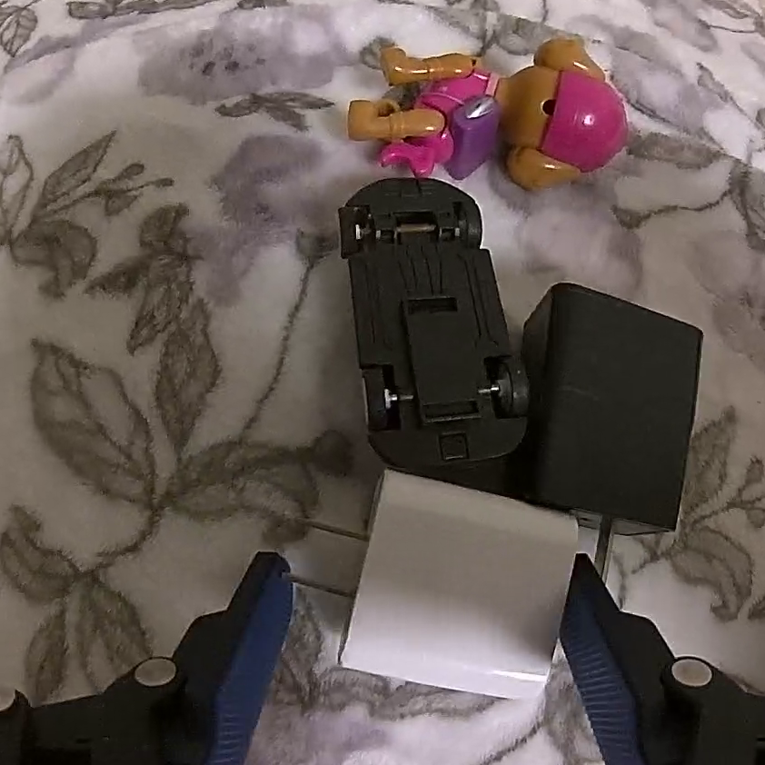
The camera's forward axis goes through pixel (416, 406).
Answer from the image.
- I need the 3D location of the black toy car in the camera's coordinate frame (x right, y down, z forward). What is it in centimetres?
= (0.6, -0.7, 11.5)
